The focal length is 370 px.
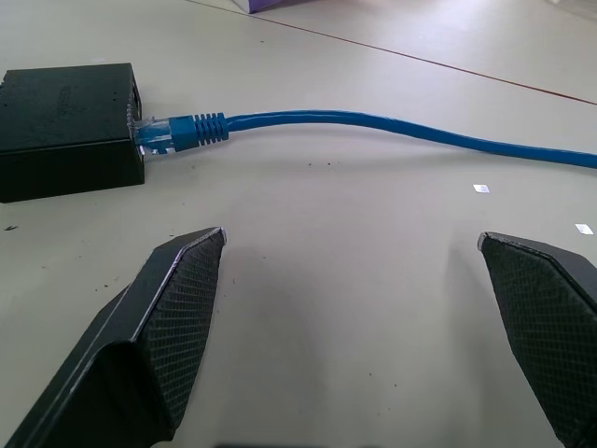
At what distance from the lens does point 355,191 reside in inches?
5.10

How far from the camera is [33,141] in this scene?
10.8cm

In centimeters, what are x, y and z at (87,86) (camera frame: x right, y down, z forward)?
(-7.4, -4.9, 13.1)

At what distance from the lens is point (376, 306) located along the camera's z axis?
10.3cm

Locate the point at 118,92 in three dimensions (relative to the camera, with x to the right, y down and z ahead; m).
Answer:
(-0.062, -0.046, 0.130)

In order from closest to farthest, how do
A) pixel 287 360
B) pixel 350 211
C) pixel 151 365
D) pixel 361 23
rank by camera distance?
pixel 151 365 < pixel 287 360 < pixel 350 211 < pixel 361 23

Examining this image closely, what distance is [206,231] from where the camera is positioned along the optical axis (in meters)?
0.093

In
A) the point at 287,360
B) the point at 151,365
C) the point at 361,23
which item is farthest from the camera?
the point at 361,23

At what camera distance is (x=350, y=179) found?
0.436 feet

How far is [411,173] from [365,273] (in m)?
0.049

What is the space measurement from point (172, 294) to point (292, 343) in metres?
0.038

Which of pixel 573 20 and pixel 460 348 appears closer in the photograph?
pixel 460 348

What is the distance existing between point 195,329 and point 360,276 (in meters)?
0.052

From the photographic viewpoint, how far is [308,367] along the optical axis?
90 millimetres

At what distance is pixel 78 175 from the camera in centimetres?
11.6

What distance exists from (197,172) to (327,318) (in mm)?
69

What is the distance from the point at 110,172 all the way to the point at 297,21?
0.171m

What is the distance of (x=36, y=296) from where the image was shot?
95 mm

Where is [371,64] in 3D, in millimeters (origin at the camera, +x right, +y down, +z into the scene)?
(42, -86, 199)

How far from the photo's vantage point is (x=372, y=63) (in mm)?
200

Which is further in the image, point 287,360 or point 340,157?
point 340,157
